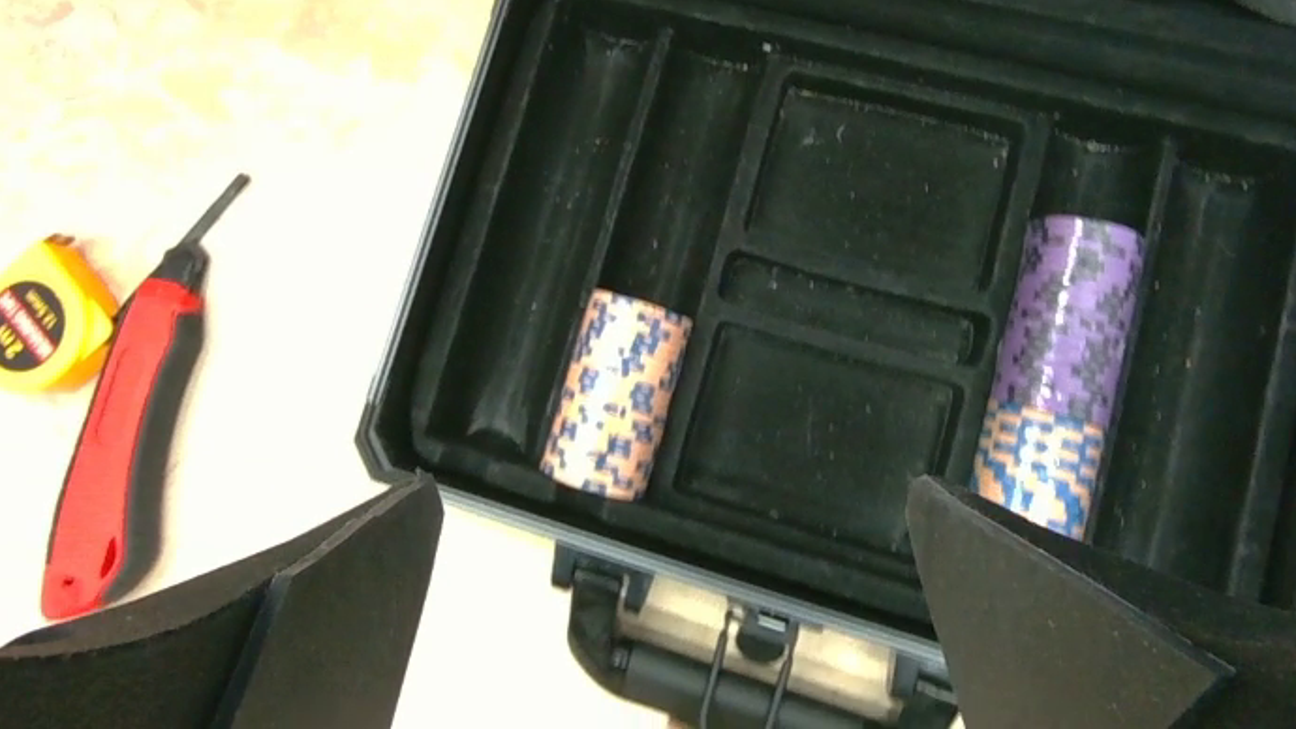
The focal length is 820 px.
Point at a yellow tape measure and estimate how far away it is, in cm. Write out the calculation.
Location: (44, 310)
Endpoints: (3, 273), (84, 381)
Span in pixels = √((84 − 3)² + (381 − 273)²) = 135 px
Physical span ≈ 5.9 cm
Distance from the camera = focal length × physical span ÷ span in pixels = 820 × 5.9 ÷ 135 = 35.8 cm
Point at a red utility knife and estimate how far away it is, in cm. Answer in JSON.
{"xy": [111, 498], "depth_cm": 33.3}
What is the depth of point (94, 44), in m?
0.386
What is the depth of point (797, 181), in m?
0.330
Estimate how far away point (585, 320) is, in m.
0.302
